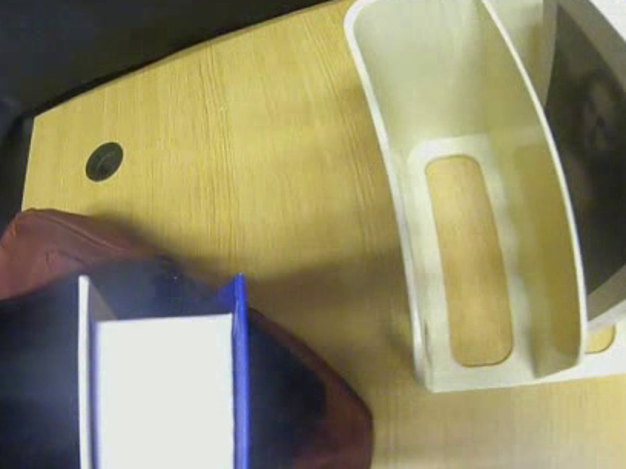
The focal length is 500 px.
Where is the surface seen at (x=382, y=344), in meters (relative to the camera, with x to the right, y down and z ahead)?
(0.060, 0.097, 0.385)

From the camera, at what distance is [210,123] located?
52.0cm

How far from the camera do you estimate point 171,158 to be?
0.520 m

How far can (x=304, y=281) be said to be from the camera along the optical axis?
424 mm

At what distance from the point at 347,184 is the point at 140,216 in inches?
8.93

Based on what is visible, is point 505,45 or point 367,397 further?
point 367,397

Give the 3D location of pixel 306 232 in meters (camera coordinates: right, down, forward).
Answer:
(-0.006, -0.002, 0.440)

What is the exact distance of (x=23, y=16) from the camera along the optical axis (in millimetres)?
396

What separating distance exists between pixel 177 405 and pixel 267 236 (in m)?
0.346

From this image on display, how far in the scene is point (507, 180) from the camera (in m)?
0.383

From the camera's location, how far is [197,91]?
0.546 m

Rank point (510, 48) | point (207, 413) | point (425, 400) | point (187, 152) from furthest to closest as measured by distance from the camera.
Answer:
point (187, 152), point (425, 400), point (510, 48), point (207, 413)

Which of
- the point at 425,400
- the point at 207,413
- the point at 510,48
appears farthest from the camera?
the point at 425,400

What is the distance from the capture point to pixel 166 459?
10.0cm

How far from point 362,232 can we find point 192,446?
1.094ft

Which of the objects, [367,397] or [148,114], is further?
[148,114]

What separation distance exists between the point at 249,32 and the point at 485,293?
1.396 feet

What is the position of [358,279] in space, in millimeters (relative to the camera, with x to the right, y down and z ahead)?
(39, 42, 410)

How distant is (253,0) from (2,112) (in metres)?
0.399

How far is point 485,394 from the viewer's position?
1.119ft

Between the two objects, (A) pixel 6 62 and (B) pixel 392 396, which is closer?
(B) pixel 392 396

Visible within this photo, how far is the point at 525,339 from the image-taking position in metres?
0.343

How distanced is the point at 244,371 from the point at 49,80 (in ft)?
1.950
